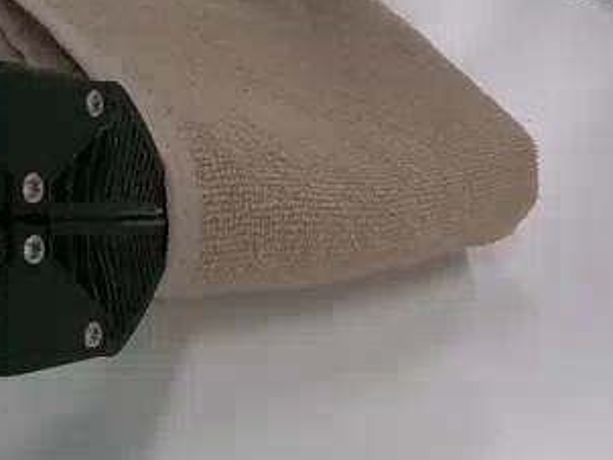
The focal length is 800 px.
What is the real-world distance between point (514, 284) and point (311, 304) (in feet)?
0.34

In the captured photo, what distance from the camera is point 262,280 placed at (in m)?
0.23

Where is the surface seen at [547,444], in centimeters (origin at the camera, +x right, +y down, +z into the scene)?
(7.9, 7.1, 25.5)

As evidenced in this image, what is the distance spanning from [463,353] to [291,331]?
0.07 metres

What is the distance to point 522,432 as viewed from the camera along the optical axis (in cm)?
25.5

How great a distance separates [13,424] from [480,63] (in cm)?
39.9

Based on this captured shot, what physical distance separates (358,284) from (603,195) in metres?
0.22

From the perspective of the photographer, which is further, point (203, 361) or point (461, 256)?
point (461, 256)

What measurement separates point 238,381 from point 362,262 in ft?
0.19

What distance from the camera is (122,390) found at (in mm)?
210

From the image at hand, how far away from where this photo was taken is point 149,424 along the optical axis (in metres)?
0.21

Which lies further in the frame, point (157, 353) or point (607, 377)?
point (607, 377)

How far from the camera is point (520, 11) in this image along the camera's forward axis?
65.7 centimetres

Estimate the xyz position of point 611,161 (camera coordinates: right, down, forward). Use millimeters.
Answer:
(193, -44, 485)

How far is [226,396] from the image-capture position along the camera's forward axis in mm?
221

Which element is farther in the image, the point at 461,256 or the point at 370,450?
the point at 461,256

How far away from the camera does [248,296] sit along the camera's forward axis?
254 mm

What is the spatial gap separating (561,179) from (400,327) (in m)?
0.20

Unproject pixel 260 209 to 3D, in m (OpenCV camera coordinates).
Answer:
(-0.012, -0.006, 0.223)

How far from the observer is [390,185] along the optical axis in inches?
10.48

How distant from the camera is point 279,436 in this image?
0.713 ft
